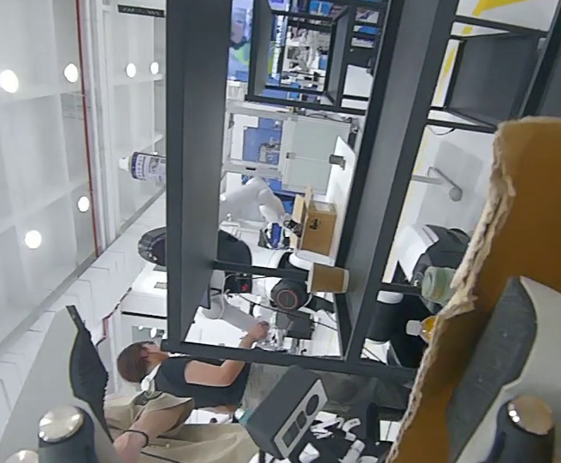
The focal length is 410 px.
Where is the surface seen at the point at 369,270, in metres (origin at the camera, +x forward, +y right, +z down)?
(0.672, 0.140, 0.067)

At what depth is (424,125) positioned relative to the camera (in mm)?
559

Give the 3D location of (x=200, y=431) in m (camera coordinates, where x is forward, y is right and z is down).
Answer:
(0.918, -0.185, 0.455)

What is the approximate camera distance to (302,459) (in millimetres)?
322

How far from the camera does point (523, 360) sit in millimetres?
73

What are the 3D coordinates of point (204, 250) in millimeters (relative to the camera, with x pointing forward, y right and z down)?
(799, -148, 41)

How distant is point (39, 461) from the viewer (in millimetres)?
73

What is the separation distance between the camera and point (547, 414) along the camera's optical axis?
0.217 ft

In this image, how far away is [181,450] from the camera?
0.847 m

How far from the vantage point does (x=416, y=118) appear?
55.5 cm

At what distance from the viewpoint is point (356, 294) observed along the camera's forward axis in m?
0.758

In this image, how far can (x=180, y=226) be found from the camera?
2.032ft
